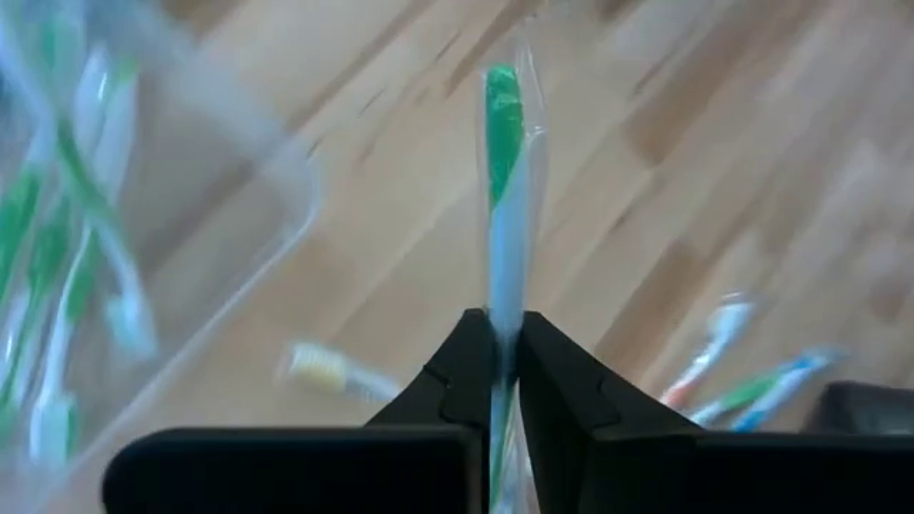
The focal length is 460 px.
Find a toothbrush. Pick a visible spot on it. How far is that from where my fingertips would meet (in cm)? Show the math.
Where the fingertips would meet: at (502, 341), depth: about 11.0 cm
Toothbrush: at (322, 366), depth: about 25.1 cm
Forward = object depth - fingertip depth = 25.1 - 11.0 = 14.1 cm
Right of the fingertips: about -8.5 cm
Down from the fingertips: about 3.8 cm
Straight-line distance = sqrt(forward^2 + right^2 + down^2) = sqrt(14.1^2 + (-8.5)^2 + 3.8^2) = 16.9 cm
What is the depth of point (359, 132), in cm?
25.7
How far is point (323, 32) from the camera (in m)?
0.25
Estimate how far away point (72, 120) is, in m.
0.17
